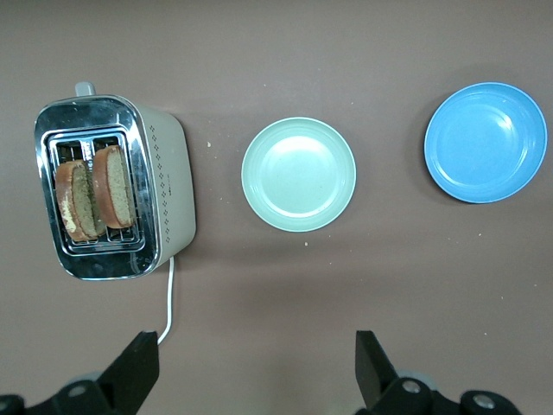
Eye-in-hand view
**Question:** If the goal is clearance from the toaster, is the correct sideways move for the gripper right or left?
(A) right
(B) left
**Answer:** A

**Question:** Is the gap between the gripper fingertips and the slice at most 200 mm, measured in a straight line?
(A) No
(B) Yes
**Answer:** A

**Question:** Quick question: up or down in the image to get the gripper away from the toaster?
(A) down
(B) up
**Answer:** A

